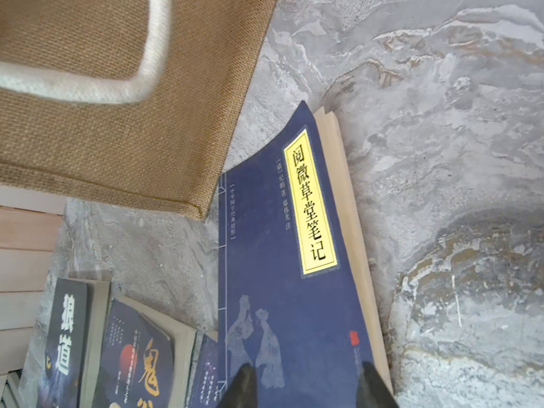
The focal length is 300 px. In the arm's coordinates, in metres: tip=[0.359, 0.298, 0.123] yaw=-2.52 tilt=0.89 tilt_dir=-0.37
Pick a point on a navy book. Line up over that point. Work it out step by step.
Navy book: pixel (291, 321)
Going straight down, the gripper lands at: (412, 338)
Gap right in the picture ~ -0.074 m
Gap up in the picture ~ 0.006 m
Picture right, in the arm's axes = (cos(yaw), sin(yaw)) = (cos(-2.52), sin(-2.52)) = (-0.813, -0.582)
Picture up, in the arm's axes = (-sin(yaw), cos(yaw)) = (0.582, -0.813)
Move = gap right * picture right + gap up * picture up = -0.074 * (-0.813, -0.582) + 0.006 * (0.582, -0.813) = (0.064, 0.038) m
New position = tip + move = (0.359, 0.298) + (0.064, 0.038) = (0.423, 0.336) m
Distance to move = sqrt(0.064**2 + 0.038**2) = 0.074 m
Lined up before moving (within 0.02 m)? 0.074 >= 0.02, so no
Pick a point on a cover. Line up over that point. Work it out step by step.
Cover: pixel (135, 374)
Going straight down, the gripper lands at: (412, 338)
Gap right in the picture ~ -0.276 m
Gap up in the picture ~ -0.053 m
Picture right, in the arm's axes = (cos(yaw), sin(yaw)) = (cos(-2.52), sin(-2.52)) = (-0.813, -0.582)
Picture up, in the arm's axes = (-sin(yaw), cos(yaw)) = (0.582, -0.813)
Move = gap right * picture right + gap up * picture up = -0.276 * (-0.813, -0.582) + (-0.053) * (0.582, -0.813) = (0.194, 0.204) m
New position = tip + move = (0.359, 0.298) + (0.194, 0.204) = (0.553, 0.502) m
Distance to move = sqrt(0.194**2 + 0.204**2) = 0.282 m
Lined up before moving (within 0.02 m)? 0.282 >= 0.02, so no
